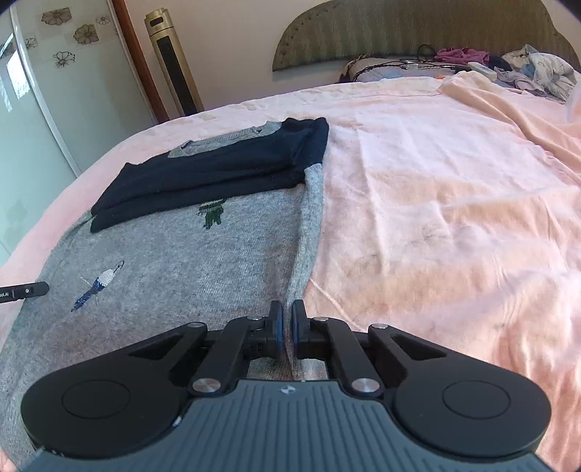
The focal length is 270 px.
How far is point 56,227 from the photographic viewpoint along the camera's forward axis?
15.94 inches

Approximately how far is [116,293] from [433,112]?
485 mm

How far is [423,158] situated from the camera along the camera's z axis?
0.252m

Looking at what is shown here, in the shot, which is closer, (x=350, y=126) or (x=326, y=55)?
(x=350, y=126)

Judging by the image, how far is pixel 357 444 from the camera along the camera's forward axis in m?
0.038

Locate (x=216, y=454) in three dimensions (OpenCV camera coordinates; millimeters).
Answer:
(-12, 37, 36)

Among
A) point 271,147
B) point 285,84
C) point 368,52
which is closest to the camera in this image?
point 271,147

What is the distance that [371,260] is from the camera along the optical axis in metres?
0.176

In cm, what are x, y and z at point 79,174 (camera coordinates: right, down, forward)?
(-87.4, -28.8, 87.6)

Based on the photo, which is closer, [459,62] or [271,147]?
[271,147]

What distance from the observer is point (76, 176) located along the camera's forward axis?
86.0 centimetres

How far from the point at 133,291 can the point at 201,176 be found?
0.561 ft

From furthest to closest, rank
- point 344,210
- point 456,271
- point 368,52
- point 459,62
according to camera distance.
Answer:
point 368,52, point 459,62, point 344,210, point 456,271

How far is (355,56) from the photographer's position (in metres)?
1.098

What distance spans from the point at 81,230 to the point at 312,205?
14.20 inches

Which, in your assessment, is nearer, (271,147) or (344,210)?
(344,210)

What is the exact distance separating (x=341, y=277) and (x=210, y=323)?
0.305 ft

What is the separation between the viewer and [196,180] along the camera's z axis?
0.322m

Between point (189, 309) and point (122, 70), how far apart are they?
1.620 metres

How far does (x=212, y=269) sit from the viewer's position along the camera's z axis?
209mm

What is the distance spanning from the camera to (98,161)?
0.672m

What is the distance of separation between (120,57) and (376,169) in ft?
5.377

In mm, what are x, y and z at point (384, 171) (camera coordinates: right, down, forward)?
(98, -69, 249)
